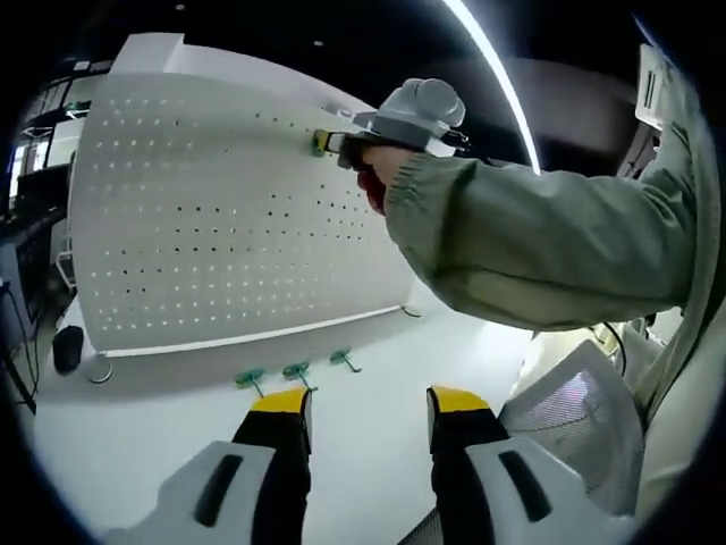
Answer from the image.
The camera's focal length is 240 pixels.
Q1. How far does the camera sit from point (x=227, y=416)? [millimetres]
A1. 206 millimetres

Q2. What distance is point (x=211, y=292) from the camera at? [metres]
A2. 0.281 metres

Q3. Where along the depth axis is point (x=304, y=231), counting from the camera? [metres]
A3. 0.354 metres

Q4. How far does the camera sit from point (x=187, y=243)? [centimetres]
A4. 23.5 centimetres

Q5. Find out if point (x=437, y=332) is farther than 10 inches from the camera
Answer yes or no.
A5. yes

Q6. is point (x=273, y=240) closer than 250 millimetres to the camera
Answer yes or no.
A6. no

